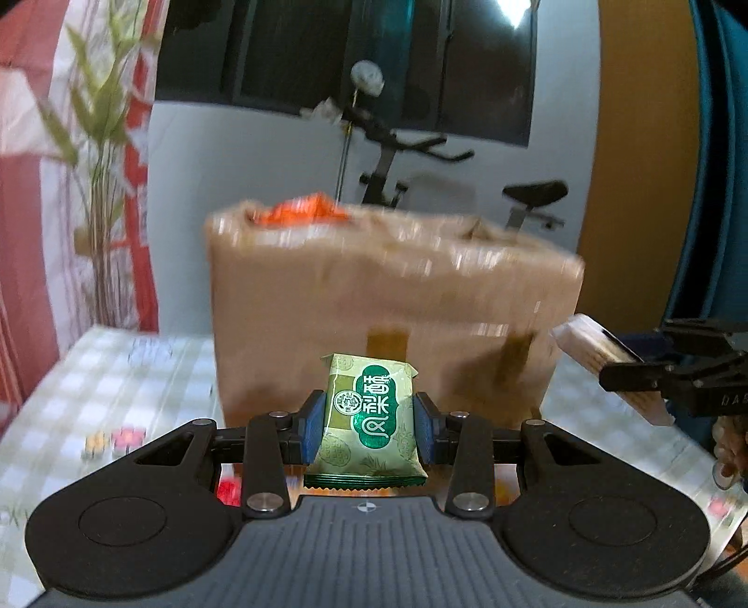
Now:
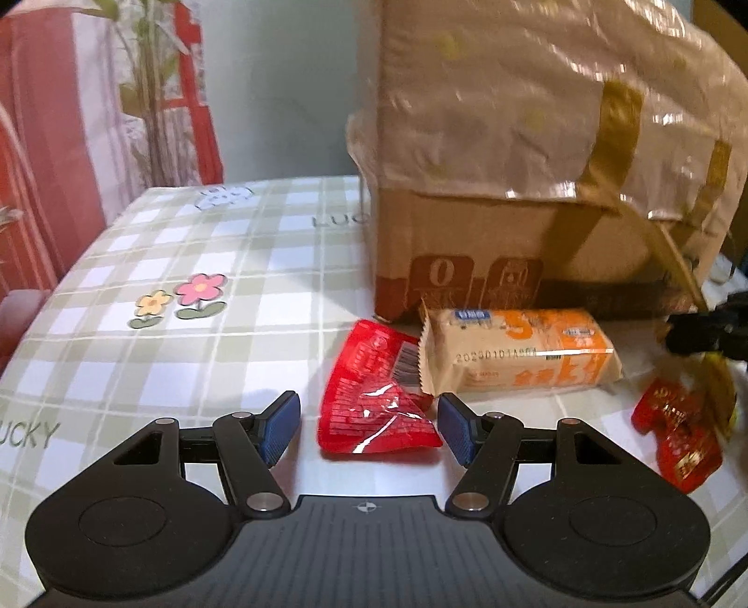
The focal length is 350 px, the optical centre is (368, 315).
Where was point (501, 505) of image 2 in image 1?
on the gripper
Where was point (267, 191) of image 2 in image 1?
[182, 354]
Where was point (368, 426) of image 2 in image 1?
hidden
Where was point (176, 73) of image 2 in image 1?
[122, 215]
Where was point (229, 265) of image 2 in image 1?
[149, 422]
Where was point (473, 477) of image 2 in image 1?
on the gripper
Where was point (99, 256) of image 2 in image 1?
[54, 389]
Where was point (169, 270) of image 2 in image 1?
[107, 417]
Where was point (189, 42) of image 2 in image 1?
[135, 183]
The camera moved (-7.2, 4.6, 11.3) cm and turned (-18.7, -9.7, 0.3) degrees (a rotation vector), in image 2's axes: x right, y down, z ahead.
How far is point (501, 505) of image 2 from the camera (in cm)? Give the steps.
Same point in image 1: it moves with the camera, so can't triangulate
Depth ≈ 5.9 cm
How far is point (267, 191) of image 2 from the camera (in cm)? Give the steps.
Same point in image 1: (182, 354)
Lens distortion: too large to triangulate
Depth ≈ 38.0 cm
